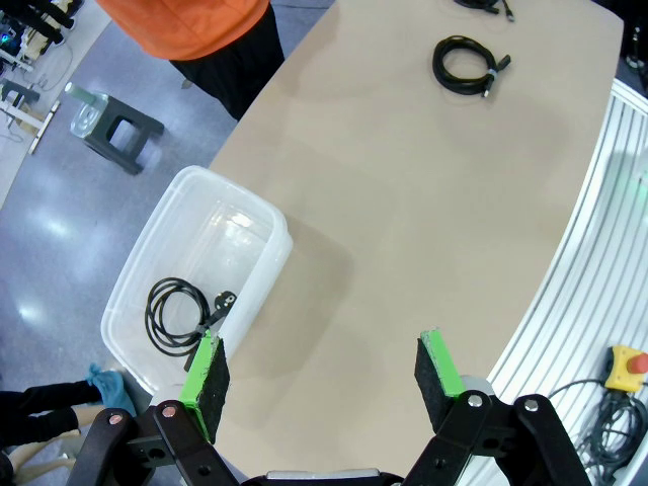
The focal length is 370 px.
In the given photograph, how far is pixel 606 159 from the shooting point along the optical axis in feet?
1.964

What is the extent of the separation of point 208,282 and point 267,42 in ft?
2.056

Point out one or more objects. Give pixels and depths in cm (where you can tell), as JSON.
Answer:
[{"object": "tan table", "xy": [425, 203], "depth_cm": 55.0}, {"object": "clear plastic bin", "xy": [274, 244]}]

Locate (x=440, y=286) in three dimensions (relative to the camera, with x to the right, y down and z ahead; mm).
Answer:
(174, 54, 520)

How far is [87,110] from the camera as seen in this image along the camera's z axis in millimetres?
1538

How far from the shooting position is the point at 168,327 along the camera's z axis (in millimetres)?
607

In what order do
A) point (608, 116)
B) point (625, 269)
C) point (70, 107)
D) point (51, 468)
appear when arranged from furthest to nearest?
point (70, 107)
point (51, 468)
point (608, 116)
point (625, 269)

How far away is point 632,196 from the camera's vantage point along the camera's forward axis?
577mm

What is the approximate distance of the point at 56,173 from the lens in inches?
83.17

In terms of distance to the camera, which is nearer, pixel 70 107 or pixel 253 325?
pixel 253 325

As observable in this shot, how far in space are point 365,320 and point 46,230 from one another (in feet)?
8.160

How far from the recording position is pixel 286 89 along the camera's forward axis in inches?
25.92

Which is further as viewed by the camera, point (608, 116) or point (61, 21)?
point (61, 21)

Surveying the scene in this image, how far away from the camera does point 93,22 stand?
8.162ft

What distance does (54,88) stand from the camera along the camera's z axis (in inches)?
94.48

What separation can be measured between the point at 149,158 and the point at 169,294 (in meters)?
1.582

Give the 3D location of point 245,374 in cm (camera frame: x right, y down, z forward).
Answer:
(-12.6, 20.4, 57.0)

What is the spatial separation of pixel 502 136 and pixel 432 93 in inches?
5.59
